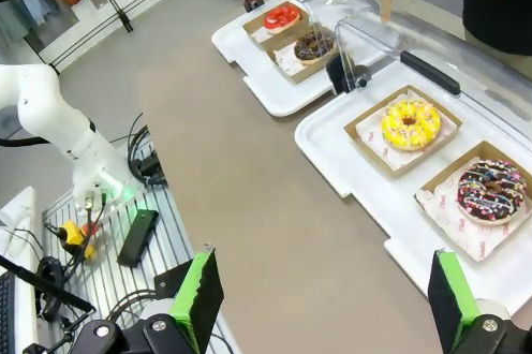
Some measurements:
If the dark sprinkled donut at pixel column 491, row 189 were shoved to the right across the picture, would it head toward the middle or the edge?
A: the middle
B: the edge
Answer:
B
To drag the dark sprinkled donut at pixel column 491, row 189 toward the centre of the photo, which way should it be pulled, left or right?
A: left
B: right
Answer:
A
